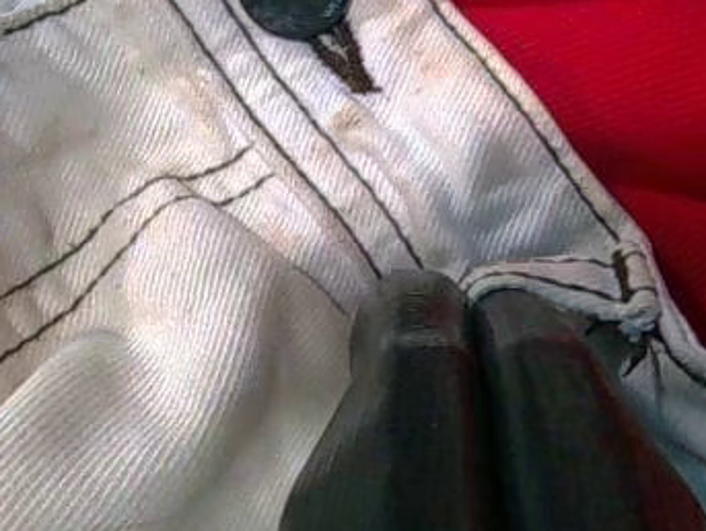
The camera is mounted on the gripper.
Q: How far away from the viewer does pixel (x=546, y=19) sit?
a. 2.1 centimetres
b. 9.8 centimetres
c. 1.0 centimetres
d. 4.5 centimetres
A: b.
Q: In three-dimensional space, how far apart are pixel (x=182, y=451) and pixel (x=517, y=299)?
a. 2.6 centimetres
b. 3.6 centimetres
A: b.
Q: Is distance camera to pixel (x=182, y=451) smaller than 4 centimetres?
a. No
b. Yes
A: a.
